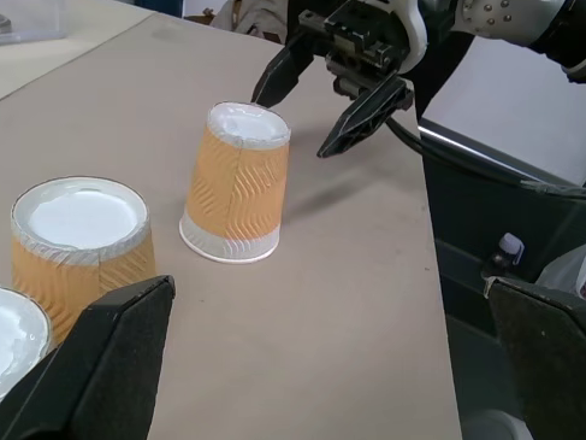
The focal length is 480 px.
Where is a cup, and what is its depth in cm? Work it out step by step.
Pixel: (232, 218)
Opposite edges: (225, 262), (245, 103)
Apparent size = √((245 − 225)² + (262 − 103)²) = 160 px
True size ≈ 11.2 cm
Depth = focal length × true size / apparent size = 480 × 11.2 / 160 = 33.6 cm
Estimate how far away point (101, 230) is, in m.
0.21
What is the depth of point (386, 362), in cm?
31.1
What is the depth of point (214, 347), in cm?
29.0
